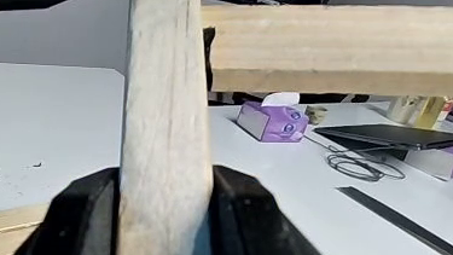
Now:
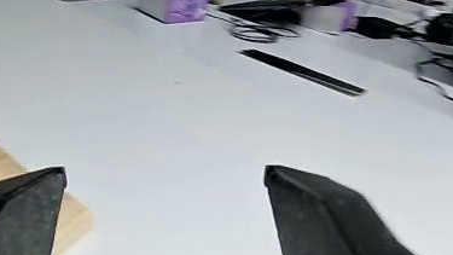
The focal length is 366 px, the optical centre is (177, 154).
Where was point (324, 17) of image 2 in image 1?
[434, 160]
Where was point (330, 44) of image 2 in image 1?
[439, 191]
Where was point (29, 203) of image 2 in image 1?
on the gripper
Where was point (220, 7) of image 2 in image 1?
[317, 129]
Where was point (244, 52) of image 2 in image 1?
[342, 189]
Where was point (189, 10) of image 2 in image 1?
[286, 132]
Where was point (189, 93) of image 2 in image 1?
hidden
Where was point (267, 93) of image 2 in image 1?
[369, 250]
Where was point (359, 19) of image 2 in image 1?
out of view
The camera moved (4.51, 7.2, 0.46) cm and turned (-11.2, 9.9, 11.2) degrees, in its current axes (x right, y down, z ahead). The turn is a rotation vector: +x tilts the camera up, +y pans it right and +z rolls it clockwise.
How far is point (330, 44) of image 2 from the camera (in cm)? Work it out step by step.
In image 1: (439, 191)
Lens distortion: small
Without the rotation = (439, 191) rotated by (11.2, -9.9, -11.2) degrees = (351, 78)
Parallax in y = 78 - 44 = 34 px
Pixels from centre = 78 - 154 = -76 px
Depth = (focal length * move down - pixels from centre * move ahead) / parallax = (366 * 7.2 - (-76) * 0.46) / 34 = (2635.2 - (-34.96)) / 34 = 2670.16 / 34 = 78.5 cm
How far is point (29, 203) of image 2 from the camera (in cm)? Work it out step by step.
In image 1: it moves with the camera, so can't triangulate
Estimated depth ~ 8.0 cm
